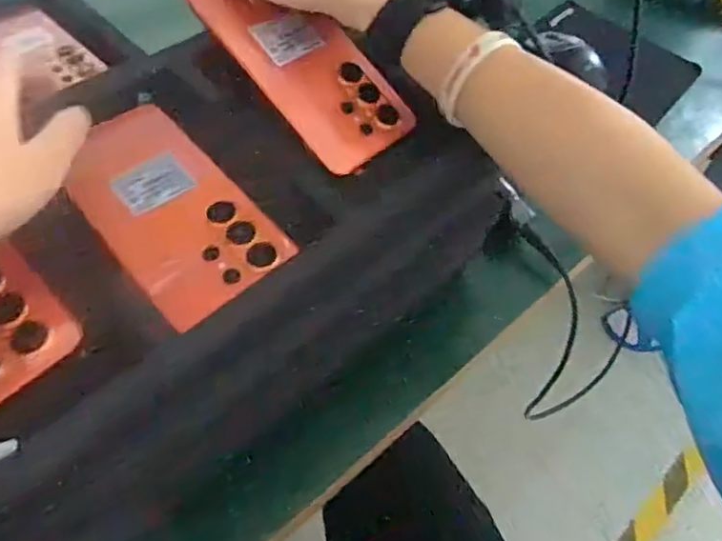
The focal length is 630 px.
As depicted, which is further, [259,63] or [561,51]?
[561,51]

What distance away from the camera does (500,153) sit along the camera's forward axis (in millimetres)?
367

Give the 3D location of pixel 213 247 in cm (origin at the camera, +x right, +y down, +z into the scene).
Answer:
(-8.2, -1.7, 37.0)

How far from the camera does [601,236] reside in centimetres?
34.0

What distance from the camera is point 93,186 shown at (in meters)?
0.388

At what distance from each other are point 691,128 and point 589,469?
0.686 meters

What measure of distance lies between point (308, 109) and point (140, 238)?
132mm

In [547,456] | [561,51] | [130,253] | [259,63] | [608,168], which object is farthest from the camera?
[547,456]

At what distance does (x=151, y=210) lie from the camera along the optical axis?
0.382 metres

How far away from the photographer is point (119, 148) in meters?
0.408

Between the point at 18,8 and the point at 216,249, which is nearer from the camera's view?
the point at 216,249

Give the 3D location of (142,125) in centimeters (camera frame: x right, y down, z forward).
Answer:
(-14.2, -10.0, 42.1)

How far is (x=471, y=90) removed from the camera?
35.7 centimetres

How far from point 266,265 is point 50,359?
0.365ft

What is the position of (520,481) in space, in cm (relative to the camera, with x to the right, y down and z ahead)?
(29.2, 36.5, 117.9)

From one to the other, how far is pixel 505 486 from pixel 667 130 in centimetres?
74.1

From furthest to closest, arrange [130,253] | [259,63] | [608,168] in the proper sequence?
[259,63] > [130,253] > [608,168]

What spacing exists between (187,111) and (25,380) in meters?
0.189

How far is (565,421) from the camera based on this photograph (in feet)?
3.770

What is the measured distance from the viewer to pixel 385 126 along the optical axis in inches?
16.56

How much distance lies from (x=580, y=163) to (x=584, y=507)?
967 mm

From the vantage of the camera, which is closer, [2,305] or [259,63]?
[2,305]

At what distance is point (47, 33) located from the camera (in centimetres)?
67.8
